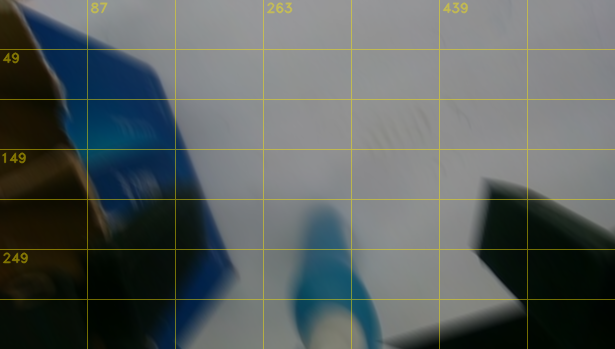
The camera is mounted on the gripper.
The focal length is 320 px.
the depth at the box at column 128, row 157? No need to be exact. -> About 0.23 metres from the camera.
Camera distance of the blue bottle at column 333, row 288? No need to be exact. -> About 0.19 metres from the camera.
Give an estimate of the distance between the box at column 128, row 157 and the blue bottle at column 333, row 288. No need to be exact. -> 0.18 metres or so.
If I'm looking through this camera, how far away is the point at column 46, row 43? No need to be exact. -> The point at column 46, row 43 sits about 0.20 metres away.
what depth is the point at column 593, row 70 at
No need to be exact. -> It's 0.33 metres away.
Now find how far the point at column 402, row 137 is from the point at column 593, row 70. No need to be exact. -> They're about 0.22 metres apart.
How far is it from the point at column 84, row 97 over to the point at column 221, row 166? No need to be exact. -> About 0.15 metres, straight-line.
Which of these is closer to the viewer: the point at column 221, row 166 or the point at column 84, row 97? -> The point at column 84, row 97 is nearer the lens.
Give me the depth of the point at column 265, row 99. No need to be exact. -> I'd say 0.34 metres.
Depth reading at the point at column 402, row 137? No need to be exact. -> Somewhere near 0.33 metres.
